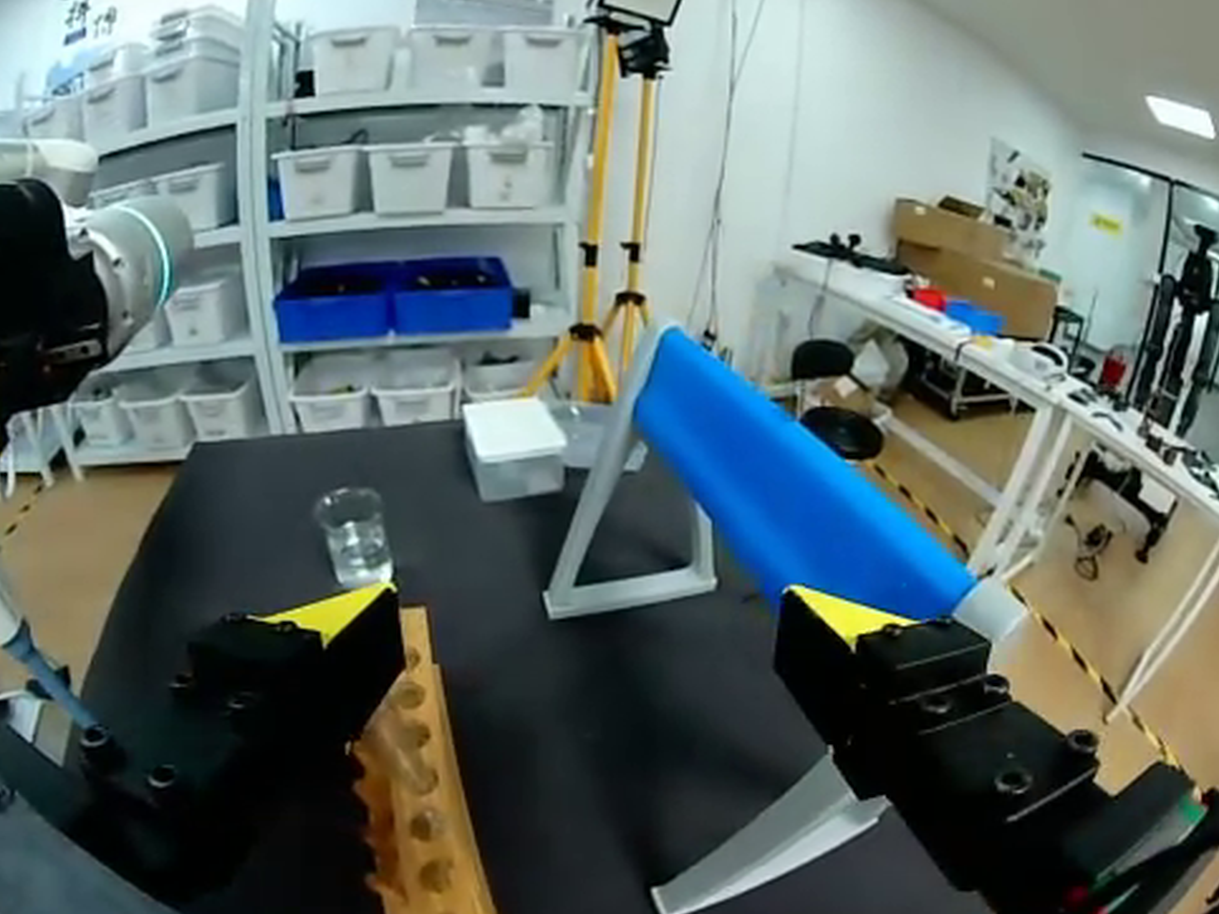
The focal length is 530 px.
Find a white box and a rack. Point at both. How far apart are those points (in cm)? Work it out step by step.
White box: pixel (513, 450), depth: about 59.1 cm
Rack: pixel (427, 814), depth: about 20.8 cm
Offset in the image plane: about 16.3 cm
Depth offset = 59.1 - 20.8 = 38.3 cm
Distance = sqrt(offset in the image plane^2 + depth offset^2) = sqrt(16.3^2 + 38.3^2) = 41.6 cm
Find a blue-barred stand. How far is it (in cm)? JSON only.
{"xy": [786, 483], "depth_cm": 22.5}
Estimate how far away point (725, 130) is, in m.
2.311
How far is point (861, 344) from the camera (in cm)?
286.7
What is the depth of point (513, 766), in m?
0.316
